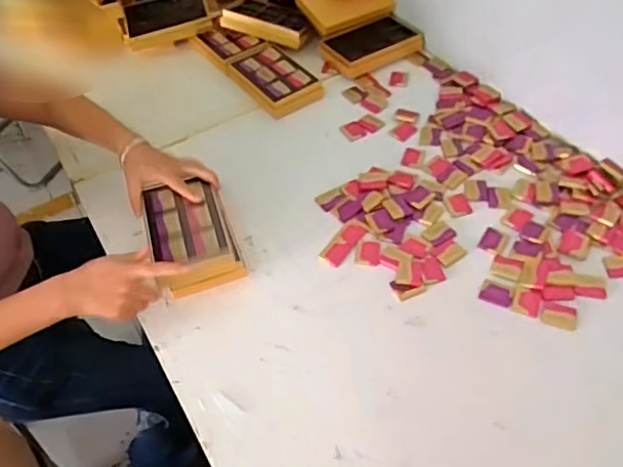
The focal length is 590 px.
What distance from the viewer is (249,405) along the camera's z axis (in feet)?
2.326

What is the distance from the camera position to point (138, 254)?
73.7cm

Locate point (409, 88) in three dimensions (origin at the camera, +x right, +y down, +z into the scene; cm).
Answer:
(18.2, -27.0, 111.0)

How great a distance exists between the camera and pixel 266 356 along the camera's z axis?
0.754 m

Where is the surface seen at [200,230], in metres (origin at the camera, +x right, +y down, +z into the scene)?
(-0.150, -0.003, 0.796)

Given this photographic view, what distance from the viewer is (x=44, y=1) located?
118.7cm

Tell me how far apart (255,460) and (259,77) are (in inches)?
27.97

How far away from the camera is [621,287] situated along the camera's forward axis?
80.0 cm

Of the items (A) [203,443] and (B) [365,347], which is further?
(B) [365,347]

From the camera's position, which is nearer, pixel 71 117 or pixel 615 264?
pixel 615 264

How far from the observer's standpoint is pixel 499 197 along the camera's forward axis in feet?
2.982

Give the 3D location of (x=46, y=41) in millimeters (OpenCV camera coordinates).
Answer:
(-556, -403, 1228)

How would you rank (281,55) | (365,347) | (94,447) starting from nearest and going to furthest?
(365,347), (281,55), (94,447)

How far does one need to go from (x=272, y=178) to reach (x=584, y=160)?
1.593 ft

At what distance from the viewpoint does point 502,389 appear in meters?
0.704

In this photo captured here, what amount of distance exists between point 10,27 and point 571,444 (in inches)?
47.86

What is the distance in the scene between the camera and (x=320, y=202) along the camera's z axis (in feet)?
3.026

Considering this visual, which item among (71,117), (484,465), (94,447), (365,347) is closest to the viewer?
(484,465)

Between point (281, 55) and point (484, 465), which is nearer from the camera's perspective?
point (484, 465)

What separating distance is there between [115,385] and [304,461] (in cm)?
51.7

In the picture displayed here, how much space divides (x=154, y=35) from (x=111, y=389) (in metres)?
0.731

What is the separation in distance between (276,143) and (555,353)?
552 mm

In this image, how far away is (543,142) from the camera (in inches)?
38.14
